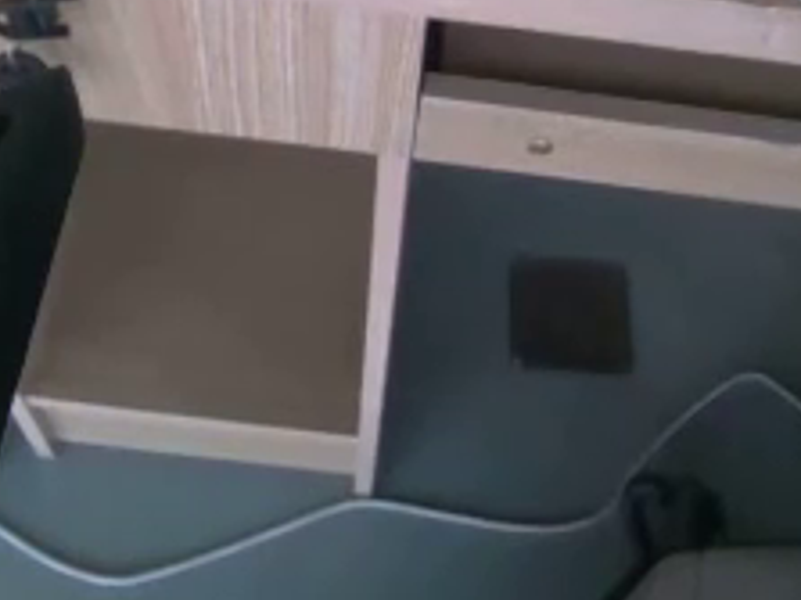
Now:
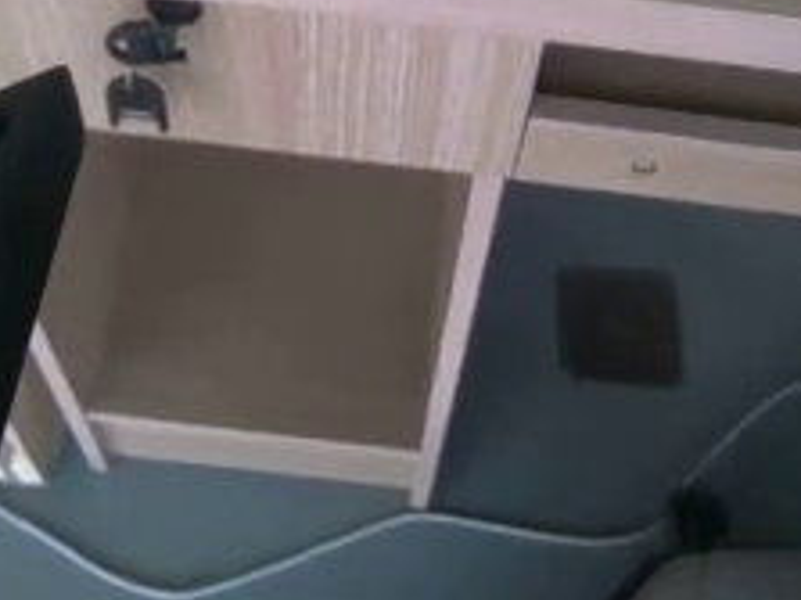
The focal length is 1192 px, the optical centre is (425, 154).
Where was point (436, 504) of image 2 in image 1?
[380, 491]
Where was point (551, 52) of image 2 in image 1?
[436, 28]
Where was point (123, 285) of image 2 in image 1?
[67, 271]
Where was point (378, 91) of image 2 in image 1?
[269, 68]
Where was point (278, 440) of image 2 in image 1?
[217, 425]
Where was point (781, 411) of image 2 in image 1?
[729, 400]
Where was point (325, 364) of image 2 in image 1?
[266, 351]
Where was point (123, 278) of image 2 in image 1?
[67, 264]
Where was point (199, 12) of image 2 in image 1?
out of view
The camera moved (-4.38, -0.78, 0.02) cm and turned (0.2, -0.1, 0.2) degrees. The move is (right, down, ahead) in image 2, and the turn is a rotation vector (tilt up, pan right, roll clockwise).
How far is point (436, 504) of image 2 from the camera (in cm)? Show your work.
Match in image 1: (380, 491)
Lens distortion: small
Without the rotation = (380, 491) rotated by (-0.2, 0.1, -0.2) degrees = (383, 496)
Disparity in x = 383 - 436 = -53 px
Pixels from centre = 383 - 425 = -42 px
Depth = (focal length * move right - pixels from centre * move ahead) / disparity = (1192 * (-4.38) - (-42) * 0.02) / (-53) = (-5220.96 - (-0.84)) / (-53) = -5220.12 / (-53) = 98.5 cm
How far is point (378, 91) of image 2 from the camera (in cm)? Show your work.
Match in image 1: (269, 68)
Lens distortion: small
Without the rotation = (269, 68) rotated by (-0.2, 0.1, -0.2) degrees = (271, 73)
Disparity in x = 271 - 378 = -107 px
Pixels from centre = 271 - 425 = -154 px
Depth = (focal length * move right - pixels from centre * move ahead) / disparity = (1192 * (-4.38) - (-154) * 0.02) / (-107) = (-5220.96 - (-3.08)) / (-107) = -5217.88 / (-107) = 48.8 cm
